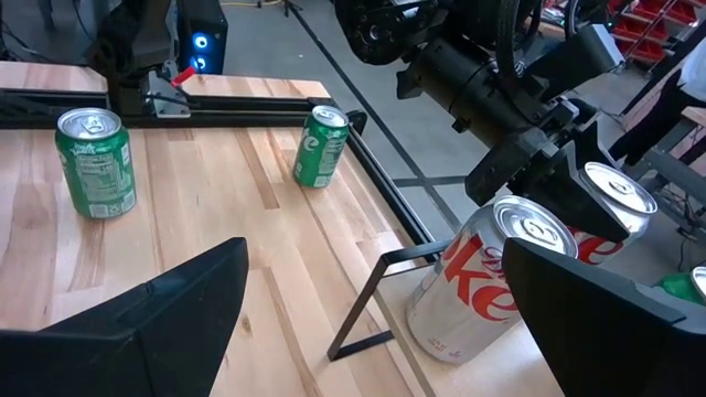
Verify: the spot at [639, 271] has smaller depth from the camera than the spot at [338, 347]. (yes/no)
No

I'd like the distance from the camera to the spot at [23, 90]. No need to be exact.
~0.52 m

What is the Euclidean distance between the spot at [639, 271] and the spot at [338, 347]? No need to be exact.
~2.46 m

